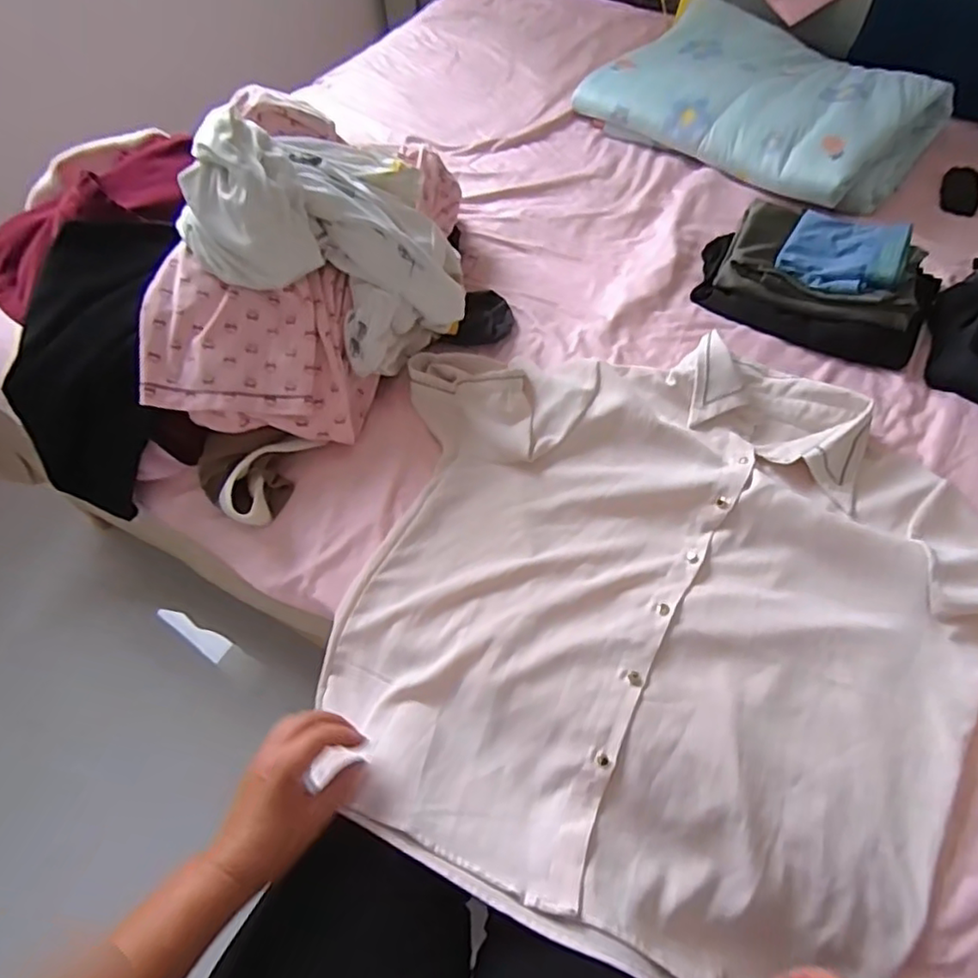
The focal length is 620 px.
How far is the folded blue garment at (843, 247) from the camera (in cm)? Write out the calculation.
Edge pixels: (781, 247), (906, 264)
Actual span ≈ 16.5 cm
Apparent span = sqrt((906 - 781)^2 + (264 - 247)^2) = 126 px
Depth = focal length * actual span / apparent span = 620 * 16.5 / 126 = 81.2 cm
